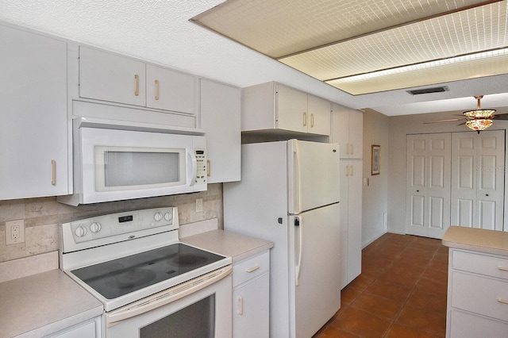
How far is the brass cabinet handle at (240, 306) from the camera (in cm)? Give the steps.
Edge pixels: (240, 296), (240, 315)
Physical size ~ 12.9 cm
Size in the image = 315 - 296 = 19 px
Focal length ~ 280 px
Distance = focal length * physical size / size in the image = 280 * 12.9 / 19 = 190.1 cm
